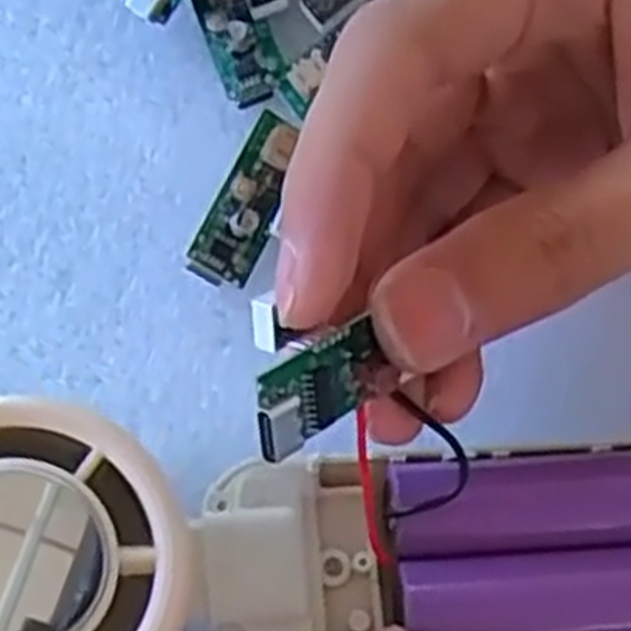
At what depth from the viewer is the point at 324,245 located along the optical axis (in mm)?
165

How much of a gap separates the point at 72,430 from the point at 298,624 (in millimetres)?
54

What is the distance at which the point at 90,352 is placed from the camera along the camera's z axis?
24.2 centimetres

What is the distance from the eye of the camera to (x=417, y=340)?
7.01 inches

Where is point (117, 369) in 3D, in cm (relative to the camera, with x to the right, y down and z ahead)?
(-4.2, 1.2, 24.1)

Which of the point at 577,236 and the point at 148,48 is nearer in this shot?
the point at 577,236

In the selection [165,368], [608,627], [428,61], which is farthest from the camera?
[165,368]

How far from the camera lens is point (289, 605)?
7.81 inches

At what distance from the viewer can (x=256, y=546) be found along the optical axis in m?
0.20

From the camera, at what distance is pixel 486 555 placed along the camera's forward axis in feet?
0.68

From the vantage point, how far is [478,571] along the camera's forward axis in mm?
204

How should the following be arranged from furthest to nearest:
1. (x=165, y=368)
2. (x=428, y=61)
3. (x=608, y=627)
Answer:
1. (x=165, y=368)
2. (x=608, y=627)
3. (x=428, y=61)

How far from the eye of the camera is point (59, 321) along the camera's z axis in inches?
9.62

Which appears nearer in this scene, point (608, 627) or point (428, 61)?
point (428, 61)

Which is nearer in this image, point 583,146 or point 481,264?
point 481,264

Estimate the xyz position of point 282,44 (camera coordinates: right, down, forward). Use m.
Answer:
(-0.007, -0.060, 0.258)

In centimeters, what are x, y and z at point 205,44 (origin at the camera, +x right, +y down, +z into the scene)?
(-2.5, -6.1, 26.1)

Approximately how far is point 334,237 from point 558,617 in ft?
0.29

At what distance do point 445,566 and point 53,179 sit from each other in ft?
0.40

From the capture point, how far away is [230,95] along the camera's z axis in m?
0.26

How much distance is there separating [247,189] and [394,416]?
74 millimetres

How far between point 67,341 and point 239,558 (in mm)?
70
